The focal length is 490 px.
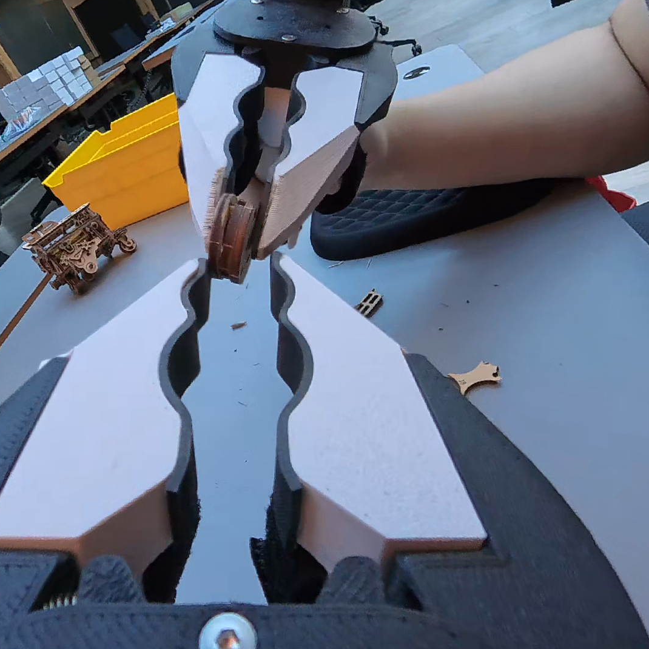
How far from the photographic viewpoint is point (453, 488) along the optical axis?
0.075m

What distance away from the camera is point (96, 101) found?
10.587 feet

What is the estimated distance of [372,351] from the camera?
0.099 metres

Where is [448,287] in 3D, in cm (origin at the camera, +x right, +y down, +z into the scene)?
(7.6, -2.5, 33.6)

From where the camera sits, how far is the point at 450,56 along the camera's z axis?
0.677 meters

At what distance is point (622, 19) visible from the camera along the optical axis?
0.332m

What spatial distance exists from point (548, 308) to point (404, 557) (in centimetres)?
25.9

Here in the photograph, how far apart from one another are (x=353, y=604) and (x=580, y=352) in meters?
0.243

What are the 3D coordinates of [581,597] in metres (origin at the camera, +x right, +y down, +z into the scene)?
(0.029, 0.032, 0.065)

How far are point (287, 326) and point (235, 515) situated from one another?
18.6cm

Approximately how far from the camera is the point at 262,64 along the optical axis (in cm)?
20.6

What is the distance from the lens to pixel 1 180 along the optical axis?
86.93 inches

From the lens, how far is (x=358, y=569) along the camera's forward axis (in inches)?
2.46

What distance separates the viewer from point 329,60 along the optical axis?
20.3cm

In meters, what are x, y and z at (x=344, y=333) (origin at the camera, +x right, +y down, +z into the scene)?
(0.003, 0.002, 0.103)
